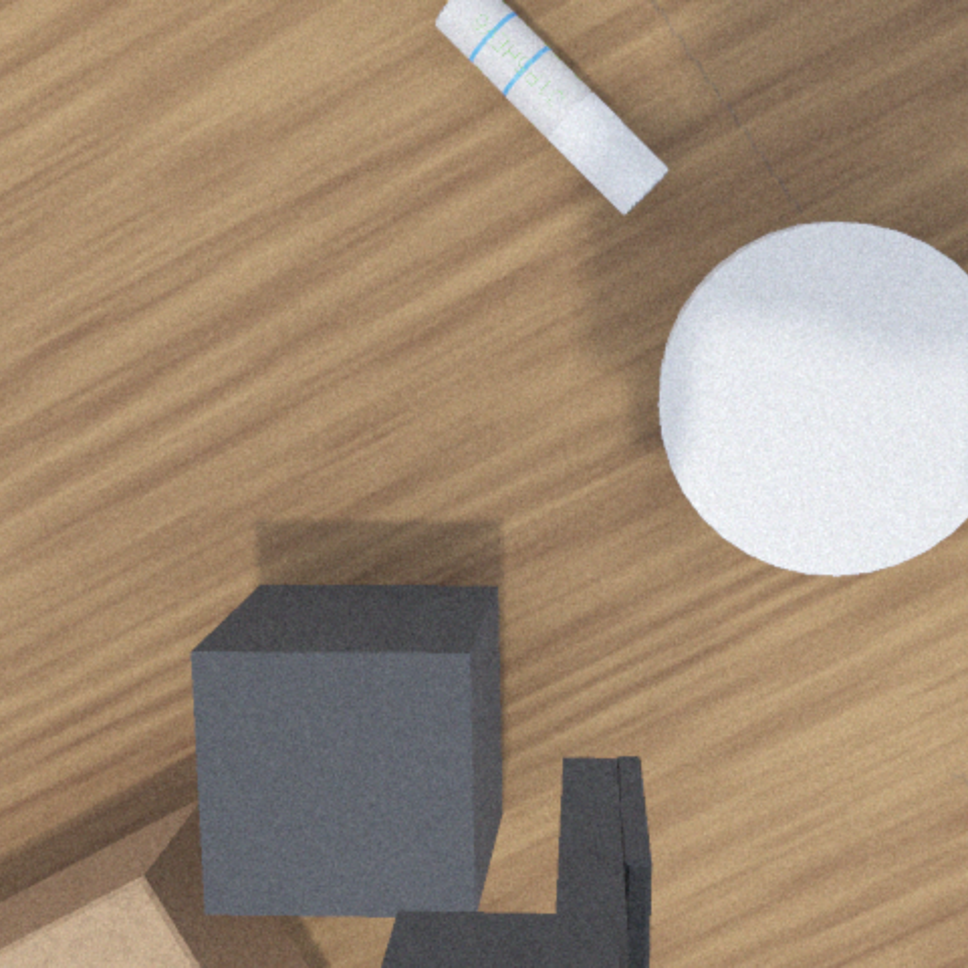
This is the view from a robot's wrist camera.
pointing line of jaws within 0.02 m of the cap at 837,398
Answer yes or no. no
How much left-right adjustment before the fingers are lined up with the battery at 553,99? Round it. 0.03 m to the left
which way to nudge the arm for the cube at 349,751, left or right left
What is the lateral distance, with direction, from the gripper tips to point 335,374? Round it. 0.07 m to the left
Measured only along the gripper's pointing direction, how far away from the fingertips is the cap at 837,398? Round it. 0.10 m
